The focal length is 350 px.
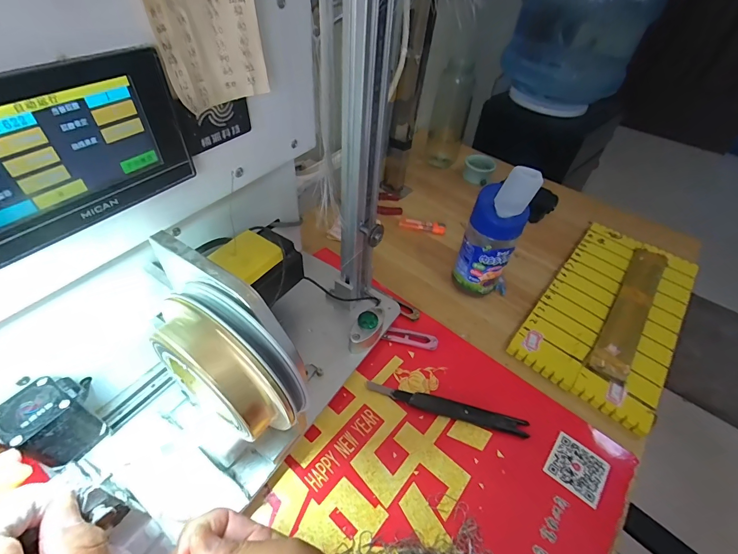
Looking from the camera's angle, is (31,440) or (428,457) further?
(428,457)

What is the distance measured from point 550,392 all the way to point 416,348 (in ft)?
0.532

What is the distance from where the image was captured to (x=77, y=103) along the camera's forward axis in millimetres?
191

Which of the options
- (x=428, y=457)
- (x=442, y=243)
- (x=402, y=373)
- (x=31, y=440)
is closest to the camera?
(x=31, y=440)

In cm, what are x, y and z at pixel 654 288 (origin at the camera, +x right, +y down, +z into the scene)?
(42.3, 1.7, 52.2)

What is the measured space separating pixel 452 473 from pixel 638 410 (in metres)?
0.229

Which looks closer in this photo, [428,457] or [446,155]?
[428,457]

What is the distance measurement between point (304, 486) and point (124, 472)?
0.150 metres

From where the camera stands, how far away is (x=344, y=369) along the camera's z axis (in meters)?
0.395

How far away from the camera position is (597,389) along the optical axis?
408 millimetres

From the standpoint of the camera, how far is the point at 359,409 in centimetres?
38.0

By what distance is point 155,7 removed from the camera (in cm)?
19.9

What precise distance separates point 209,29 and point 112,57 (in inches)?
2.61

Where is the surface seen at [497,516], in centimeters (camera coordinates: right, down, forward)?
(11.9, 22.1, 32.5)

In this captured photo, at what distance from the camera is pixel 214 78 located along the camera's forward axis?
248 mm

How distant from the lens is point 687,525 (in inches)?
46.84

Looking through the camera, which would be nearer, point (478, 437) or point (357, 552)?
point (357, 552)

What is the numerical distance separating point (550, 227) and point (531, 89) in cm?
38.1

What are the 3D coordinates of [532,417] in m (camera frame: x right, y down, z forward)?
(0.181, 0.156, 0.391)

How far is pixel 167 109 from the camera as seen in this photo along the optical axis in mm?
227

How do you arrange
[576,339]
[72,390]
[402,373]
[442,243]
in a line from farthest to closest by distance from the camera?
[442,243], [576,339], [402,373], [72,390]

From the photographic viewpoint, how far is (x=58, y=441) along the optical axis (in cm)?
26.0

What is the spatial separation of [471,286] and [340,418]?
0.817 ft
